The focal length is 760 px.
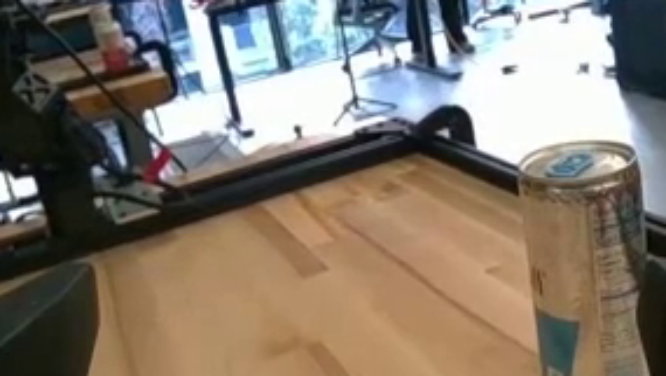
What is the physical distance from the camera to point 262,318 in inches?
21.71

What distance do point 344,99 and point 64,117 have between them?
306.9 cm

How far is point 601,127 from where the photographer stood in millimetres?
3297

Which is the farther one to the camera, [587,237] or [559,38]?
[559,38]

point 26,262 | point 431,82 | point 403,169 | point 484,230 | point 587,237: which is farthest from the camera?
point 431,82

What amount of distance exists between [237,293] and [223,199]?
200 mm

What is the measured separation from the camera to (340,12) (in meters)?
4.039

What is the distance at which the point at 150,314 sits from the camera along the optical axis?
590 mm

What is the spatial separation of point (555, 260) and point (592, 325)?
35 mm

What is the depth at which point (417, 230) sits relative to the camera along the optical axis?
64.5 cm

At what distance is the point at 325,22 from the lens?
13.747ft

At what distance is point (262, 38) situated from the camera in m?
4.146

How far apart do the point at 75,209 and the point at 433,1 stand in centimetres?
376.6

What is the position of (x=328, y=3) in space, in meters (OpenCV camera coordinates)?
(-0.029, -1.015, 4.171)

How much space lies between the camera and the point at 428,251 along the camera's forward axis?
1.984 ft

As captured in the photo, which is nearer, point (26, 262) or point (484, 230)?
point (484, 230)

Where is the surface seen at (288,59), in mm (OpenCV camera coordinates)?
(-249, -713, 4203)

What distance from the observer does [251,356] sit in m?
0.505

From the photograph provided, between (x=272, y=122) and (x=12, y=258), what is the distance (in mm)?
2827

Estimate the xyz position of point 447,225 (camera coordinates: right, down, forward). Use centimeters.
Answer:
(9.6, 3.1, 64.3)

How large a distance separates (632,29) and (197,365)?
11.095ft

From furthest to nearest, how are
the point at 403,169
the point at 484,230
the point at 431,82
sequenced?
the point at 431,82, the point at 403,169, the point at 484,230

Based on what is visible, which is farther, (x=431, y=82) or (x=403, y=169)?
(x=431, y=82)
